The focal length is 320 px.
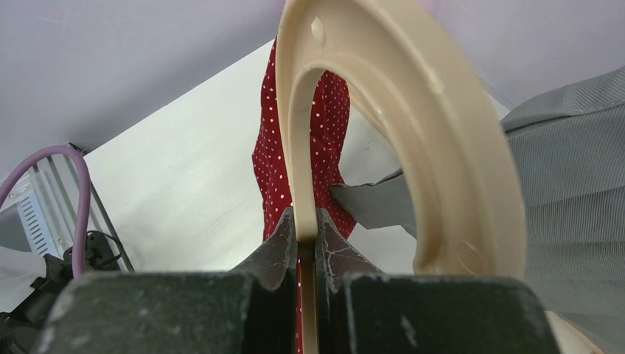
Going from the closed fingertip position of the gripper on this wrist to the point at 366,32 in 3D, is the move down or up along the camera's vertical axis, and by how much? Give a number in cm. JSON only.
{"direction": "up", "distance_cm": 4.8}

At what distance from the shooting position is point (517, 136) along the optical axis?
0.190 metres

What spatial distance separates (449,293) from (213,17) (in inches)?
27.85

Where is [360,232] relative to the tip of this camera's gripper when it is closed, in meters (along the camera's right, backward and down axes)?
(0.083, -0.371, 0.072)

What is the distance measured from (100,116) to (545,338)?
0.765m

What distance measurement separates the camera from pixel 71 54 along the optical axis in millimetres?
520

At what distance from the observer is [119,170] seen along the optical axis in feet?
1.979

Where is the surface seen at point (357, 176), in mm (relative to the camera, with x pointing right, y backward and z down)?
(81, -558, -3)

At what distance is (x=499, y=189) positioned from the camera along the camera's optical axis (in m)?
0.061

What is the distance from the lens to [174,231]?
548mm

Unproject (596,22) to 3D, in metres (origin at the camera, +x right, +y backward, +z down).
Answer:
(0.377, -0.419, -0.206)

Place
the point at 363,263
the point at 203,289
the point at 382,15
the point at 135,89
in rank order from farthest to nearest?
the point at 135,89
the point at 363,263
the point at 382,15
the point at 203,289

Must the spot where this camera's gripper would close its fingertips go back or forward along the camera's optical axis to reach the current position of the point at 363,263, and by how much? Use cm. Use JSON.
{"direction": "back", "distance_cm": 6.5}

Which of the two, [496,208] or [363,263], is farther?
[363,263]

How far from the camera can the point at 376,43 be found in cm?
6.7

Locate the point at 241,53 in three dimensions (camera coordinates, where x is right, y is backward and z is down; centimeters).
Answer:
(-16.1, -73.5, -28.9)

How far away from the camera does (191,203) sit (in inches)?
22.25

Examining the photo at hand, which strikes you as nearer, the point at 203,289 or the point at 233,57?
the point at 203,289

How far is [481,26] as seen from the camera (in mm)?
560

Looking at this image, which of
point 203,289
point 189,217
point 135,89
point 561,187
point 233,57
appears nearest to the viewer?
point 203,289

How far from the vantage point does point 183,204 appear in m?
0.566

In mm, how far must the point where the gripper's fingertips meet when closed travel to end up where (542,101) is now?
151

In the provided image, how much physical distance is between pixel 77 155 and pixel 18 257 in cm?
30.5

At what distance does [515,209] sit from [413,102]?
2.9 centimetres

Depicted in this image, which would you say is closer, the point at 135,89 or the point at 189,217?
the point at 189,217

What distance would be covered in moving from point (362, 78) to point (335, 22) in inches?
0.57

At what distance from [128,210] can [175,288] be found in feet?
2.046
